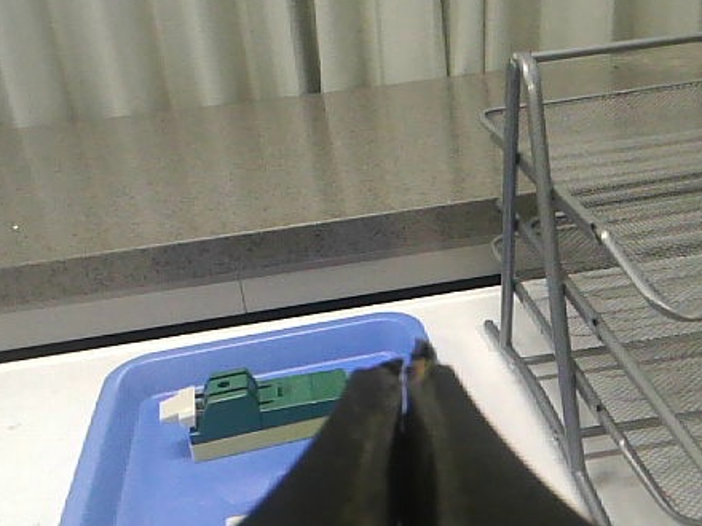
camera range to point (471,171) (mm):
823
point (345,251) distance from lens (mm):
750
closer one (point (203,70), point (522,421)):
point (522,421)
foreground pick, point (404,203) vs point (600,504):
point (600,504)
